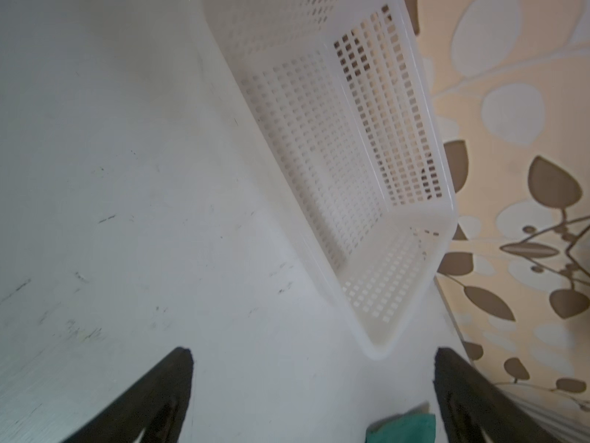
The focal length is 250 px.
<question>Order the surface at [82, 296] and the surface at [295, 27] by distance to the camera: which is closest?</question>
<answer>the surface at [82, 296]</answer>
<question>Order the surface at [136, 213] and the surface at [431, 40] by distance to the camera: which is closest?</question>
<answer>the surface at [136, 213]</answer>
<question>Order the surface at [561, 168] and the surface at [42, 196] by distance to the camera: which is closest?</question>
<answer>the surface at [42, 196]</answer>
